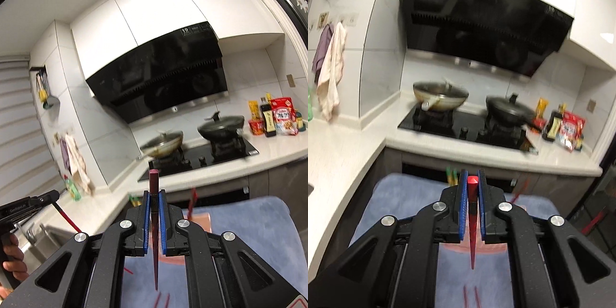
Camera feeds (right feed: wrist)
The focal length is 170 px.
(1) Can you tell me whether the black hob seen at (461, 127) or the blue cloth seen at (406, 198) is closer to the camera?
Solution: the blue cloth
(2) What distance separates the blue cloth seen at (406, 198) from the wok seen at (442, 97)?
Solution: 50.6cm
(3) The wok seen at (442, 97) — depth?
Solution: 80.8cm
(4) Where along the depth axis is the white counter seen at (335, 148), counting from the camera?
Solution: 48.2cm
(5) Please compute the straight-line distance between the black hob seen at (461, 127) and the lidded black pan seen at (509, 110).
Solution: 26.7cm
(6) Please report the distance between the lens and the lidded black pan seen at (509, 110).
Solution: 86.8cm
